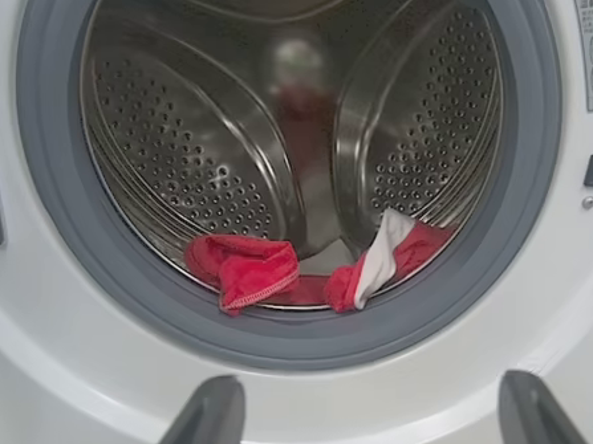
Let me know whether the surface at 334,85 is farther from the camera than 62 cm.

Yes

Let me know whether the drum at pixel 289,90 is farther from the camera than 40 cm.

Yes

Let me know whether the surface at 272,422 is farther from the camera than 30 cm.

Yes

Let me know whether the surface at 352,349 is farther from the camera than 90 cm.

No

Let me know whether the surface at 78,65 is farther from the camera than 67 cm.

No

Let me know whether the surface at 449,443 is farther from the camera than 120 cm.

No

